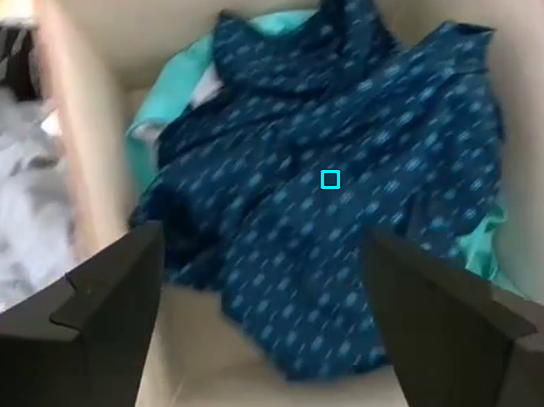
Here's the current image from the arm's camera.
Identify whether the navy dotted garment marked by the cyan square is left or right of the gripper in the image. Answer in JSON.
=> {"answer": "right"}
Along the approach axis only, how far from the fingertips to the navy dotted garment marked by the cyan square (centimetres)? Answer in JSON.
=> {"answer_cm": 12.4}
